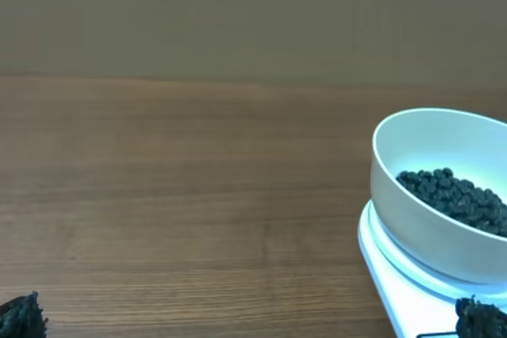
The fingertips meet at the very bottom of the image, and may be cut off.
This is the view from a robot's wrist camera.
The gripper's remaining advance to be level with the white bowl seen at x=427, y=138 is 30cm.
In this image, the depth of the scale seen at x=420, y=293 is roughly 32cm.
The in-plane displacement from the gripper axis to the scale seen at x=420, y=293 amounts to 12cm right and 15cm down.
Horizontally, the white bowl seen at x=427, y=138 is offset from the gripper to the right.
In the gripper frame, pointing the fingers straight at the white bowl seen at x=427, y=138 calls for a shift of 15cm right and 8cm down.
